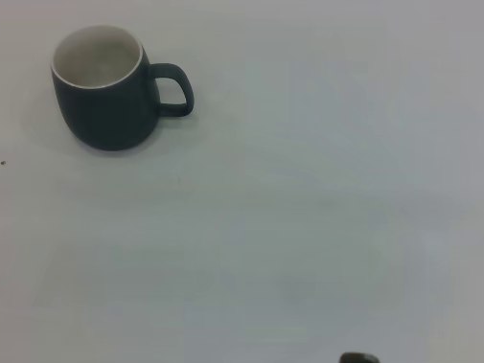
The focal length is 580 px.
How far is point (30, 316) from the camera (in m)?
0.49
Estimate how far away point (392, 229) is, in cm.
52.7
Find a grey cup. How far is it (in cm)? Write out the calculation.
Pixel: (109, 91)
Edge pixels: (62, 115), (149, 62)
Apparent size = sqrt((149 - 62)^2 + (115 - 62)^2) = 102 px
Real size ≈ 9.4 cm
Distance from the camera = focal length * real size / apparent size = 580 * 9.4 / 102 = 53.5 cm
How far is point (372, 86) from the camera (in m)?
0.60
